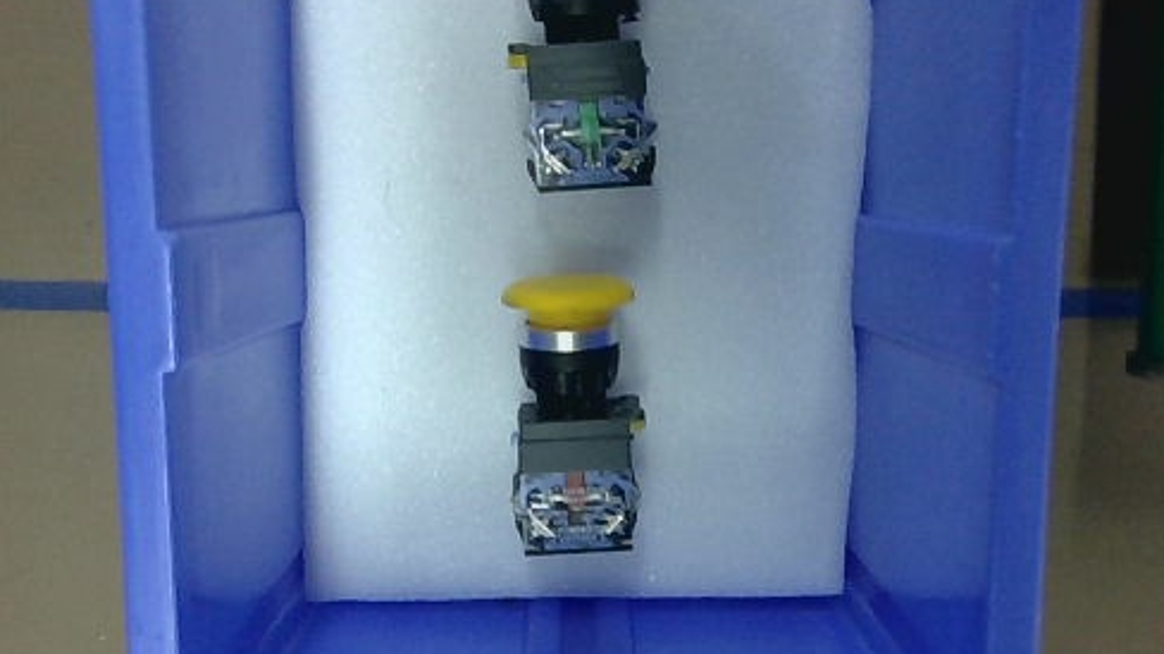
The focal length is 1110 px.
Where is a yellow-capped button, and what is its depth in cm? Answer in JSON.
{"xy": [559, 299], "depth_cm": 28.8}
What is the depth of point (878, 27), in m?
0.298
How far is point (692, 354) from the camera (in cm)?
31.9
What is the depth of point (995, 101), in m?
0.230
